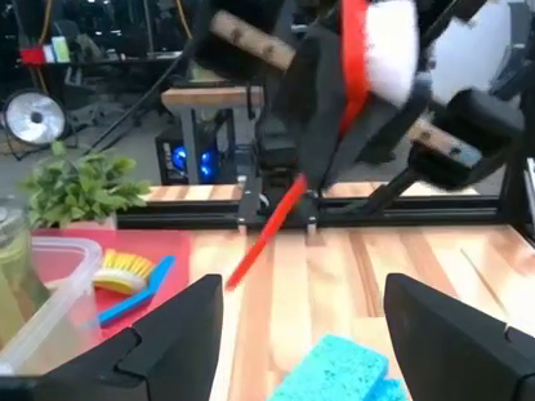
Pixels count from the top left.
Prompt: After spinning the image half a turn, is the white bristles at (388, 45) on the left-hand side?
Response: yes

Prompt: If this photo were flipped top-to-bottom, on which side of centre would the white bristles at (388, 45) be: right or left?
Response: right

